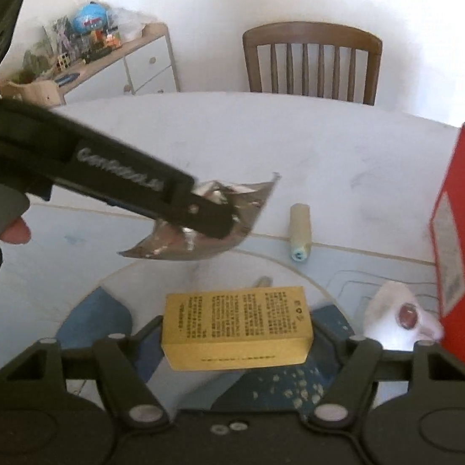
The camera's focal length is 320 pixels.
### How wide is the yellow box where the fingers would close on it?
A: 12.1 centimetres
B: 4.9 centimetres
C: 3.1 centimetres
D: 7.7 centimetres
C: 3.1 centimetres

